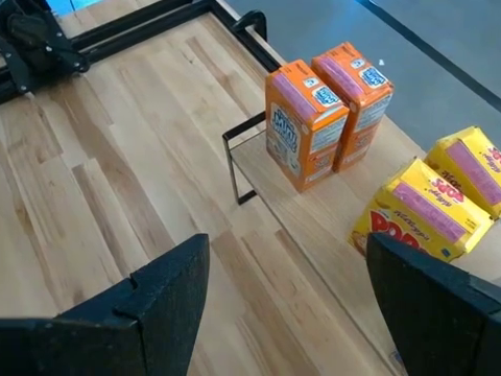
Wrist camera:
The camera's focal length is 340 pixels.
How far in front of the end effector tip, along its axis, is the orange cereal box seen at (306,110)? (in millimeters)
194 millimetres

left or right to line up w/ the orange cereal box seen at (306,110)?
right

From the tips of the fingers, how far forward along the approach axis is the yellow cereal box seen at (466,158)? (in millimeters)
156 millimetres

